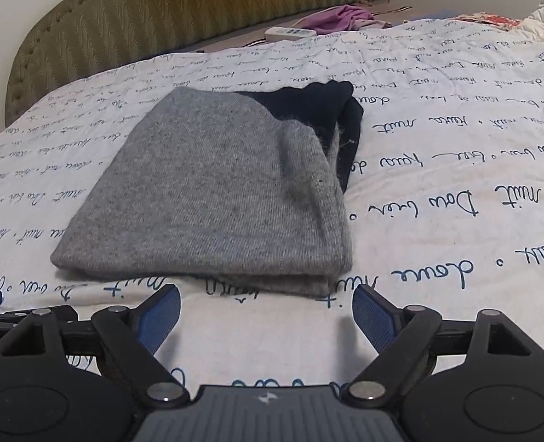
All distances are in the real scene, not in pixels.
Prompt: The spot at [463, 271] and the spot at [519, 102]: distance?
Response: Roughly 0.322 m in a straight line.

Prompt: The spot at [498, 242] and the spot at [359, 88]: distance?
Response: Roughly 0.314 m in a straight line.

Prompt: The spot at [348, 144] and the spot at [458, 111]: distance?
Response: Roughly 0.163 m in a straight line.

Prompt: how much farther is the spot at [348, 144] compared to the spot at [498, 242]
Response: 0.098 m.

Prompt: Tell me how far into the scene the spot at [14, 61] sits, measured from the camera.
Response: The spot at [14, 61] sits about 0.785 m away.

